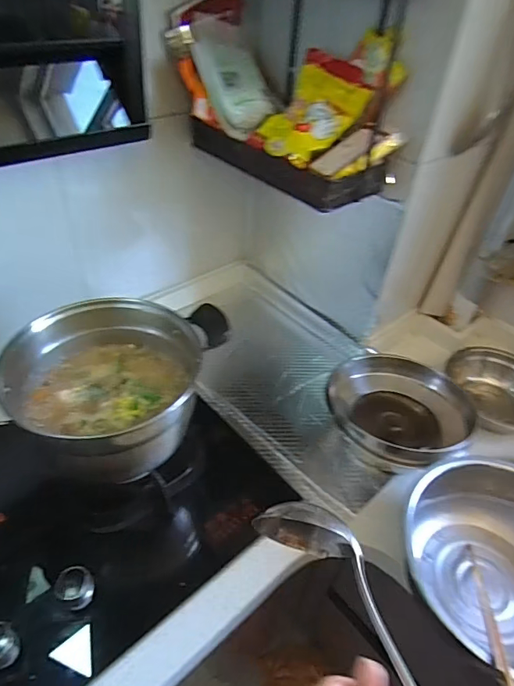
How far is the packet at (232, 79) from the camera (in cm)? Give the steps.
Edges: (202, 19), (254, 130)
Actual size ≈ 21.5 cm
Apparent size = √((254 − 202)² + (130 − 19)²) = 123 px
Focal length ≈ 450 px
Depth = focal length × actual size ÷ apparent size = 450 × 21.5 ÷ 123 = 78.7 cm
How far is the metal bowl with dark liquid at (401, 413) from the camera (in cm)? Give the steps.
Edges: (329, 411), (476, 412)
Actual size ≈ 26.6 cm
Apparent size = √((476 − 329)² + (412 − 411)²) = 147 px
Depth = focal length × actual size ÷ apparent size = 450 × 26.6 ÷ 147 = 81.4 cm
